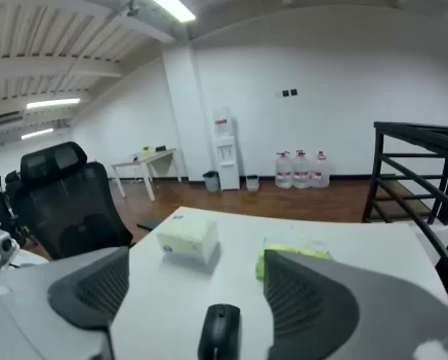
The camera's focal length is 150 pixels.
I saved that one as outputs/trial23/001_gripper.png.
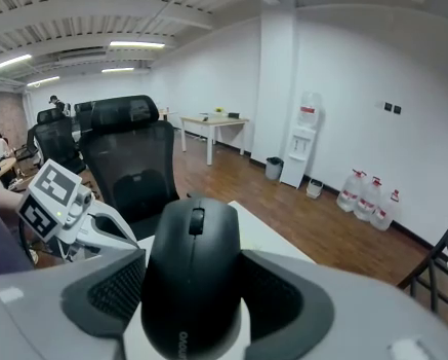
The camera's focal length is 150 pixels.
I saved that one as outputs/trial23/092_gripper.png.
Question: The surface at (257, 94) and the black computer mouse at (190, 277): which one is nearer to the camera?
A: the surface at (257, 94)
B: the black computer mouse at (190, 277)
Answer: B

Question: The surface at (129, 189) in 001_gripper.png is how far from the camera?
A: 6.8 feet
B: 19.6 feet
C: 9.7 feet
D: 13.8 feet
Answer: C

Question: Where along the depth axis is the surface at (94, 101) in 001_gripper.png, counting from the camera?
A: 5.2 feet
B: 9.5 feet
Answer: B

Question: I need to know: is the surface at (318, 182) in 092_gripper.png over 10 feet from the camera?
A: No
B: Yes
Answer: A

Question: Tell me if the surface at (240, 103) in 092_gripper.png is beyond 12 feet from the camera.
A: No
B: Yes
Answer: A

